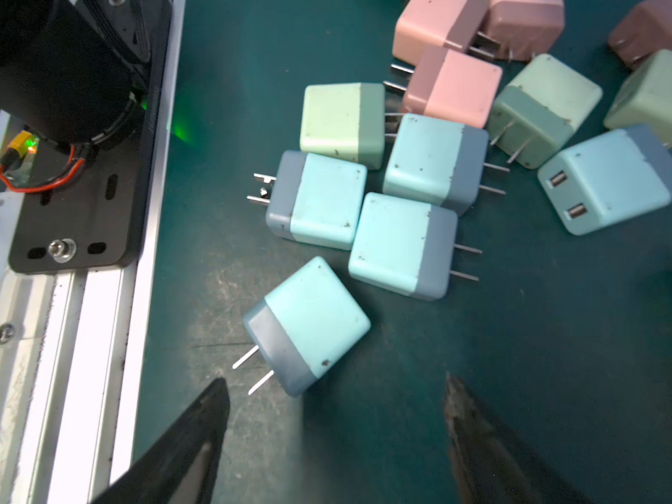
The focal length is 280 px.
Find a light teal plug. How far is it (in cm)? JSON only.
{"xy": [307, 323], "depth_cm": 13.1}
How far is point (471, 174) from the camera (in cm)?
14.5
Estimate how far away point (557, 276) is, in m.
0.154
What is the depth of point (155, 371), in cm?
15.1
